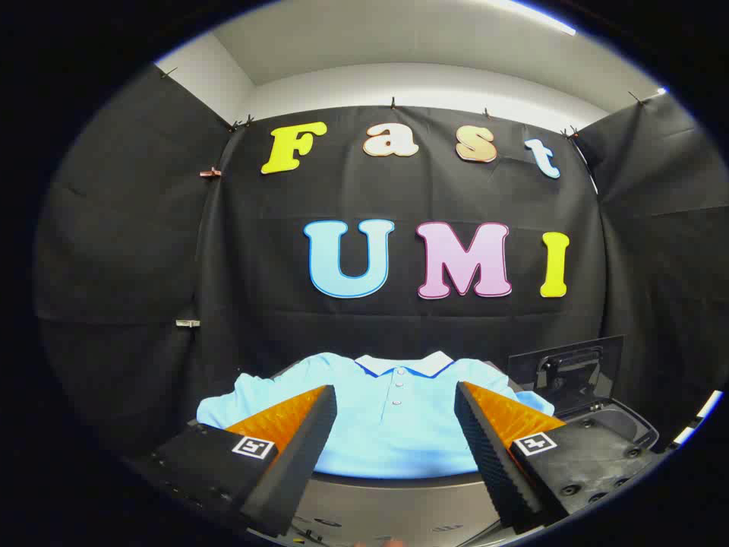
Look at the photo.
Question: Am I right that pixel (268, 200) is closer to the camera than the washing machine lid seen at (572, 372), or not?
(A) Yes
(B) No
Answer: (B)

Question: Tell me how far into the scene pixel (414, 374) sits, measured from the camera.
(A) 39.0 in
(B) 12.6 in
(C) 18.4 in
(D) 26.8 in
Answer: (B)

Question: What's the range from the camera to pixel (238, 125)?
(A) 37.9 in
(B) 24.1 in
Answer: (A)

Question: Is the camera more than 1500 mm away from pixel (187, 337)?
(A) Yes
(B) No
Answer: (B)

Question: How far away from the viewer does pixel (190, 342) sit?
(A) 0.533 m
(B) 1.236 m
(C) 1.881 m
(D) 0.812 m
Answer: (D)

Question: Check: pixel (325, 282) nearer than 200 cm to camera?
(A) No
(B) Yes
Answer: (B)

